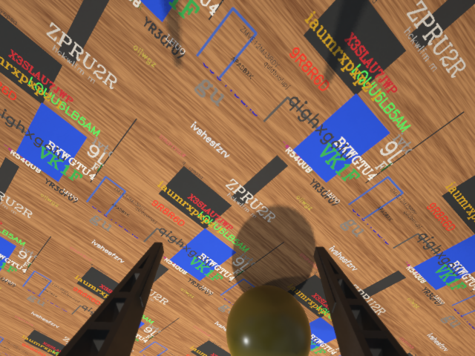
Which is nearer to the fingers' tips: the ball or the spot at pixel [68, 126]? ball
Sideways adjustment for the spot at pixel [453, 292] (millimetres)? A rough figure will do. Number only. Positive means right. +190
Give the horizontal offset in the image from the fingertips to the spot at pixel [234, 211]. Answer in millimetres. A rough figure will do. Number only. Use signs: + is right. -4
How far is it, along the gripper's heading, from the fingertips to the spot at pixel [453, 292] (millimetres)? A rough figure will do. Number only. 48
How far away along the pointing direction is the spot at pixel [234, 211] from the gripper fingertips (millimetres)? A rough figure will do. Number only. 64
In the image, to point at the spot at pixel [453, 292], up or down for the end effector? down
